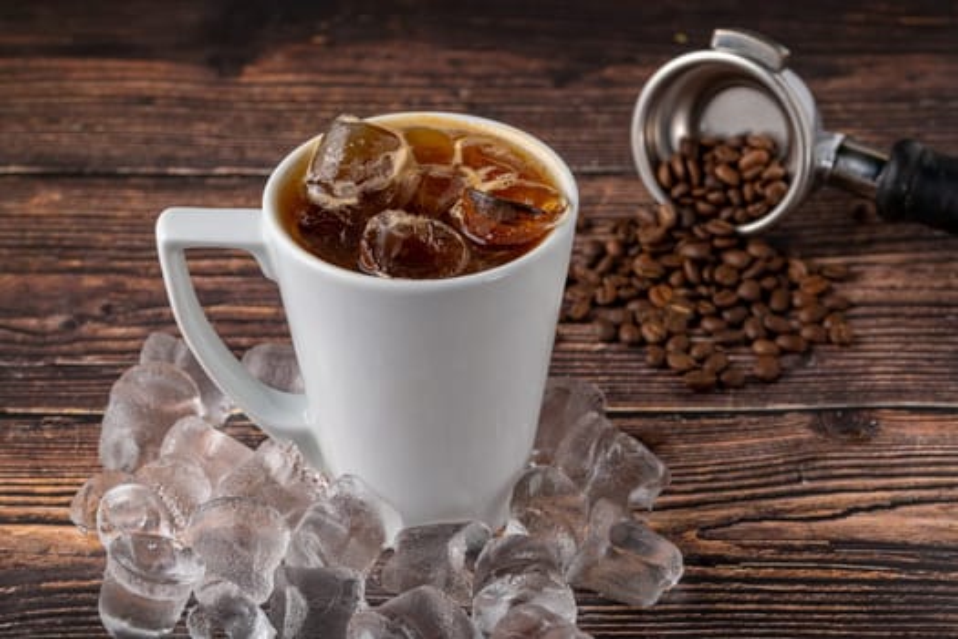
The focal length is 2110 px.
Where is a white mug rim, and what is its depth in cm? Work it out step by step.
Pixel: (427, 283)
Opposite edges: (267, 225), (577, 188)
Apparent span = √((577 − 267)² + (225 − 188)²) = 312 px
Real span ≈ 8.5 cm
Distance from the camera = focal length × real span ÷ apparent span = 2110 × 8.5 ÷ 312 = 57.5 cm
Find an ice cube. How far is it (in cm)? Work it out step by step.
Pixel: (610, 462)
Opposite edges: (564, 437), (659, 492)
Apparent span = √((659 − 564)² + (492 − 437)²) = 110 px
Real span ≈ 3.2 cm
Distance from the camera = focal length × real span ÷ apparent span = 2110 × 3.2 ÷ 110 = 61.4 cm
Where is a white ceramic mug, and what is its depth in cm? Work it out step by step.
Pixel: (395, 351)
Opposite edges: (157, 238), (537, 417)
Apparent span = √((537 − 157)² + (417 − 238)²) = 420 px
Real span ≈ 11.2 cm
Distance from the camera = focal length × real span ÷ apparent span = 2110 × 11.2 ÷ 420 = 56.3 cm
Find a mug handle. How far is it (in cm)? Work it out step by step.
Pixel: (199, 327)
Opposite edges: (185, 209), (307, 453)
Apparent span = √((307 − 185)² + (453 − 209)²) = 273 px
Real span ≈ 7.5 cm
Distance from the camera = focal length × real span ÷ apparent span = 2110 × 7.5 ÷ 273 = 58.0 cm
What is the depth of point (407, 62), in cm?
89.3
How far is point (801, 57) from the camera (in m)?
0.90
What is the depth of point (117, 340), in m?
0.70
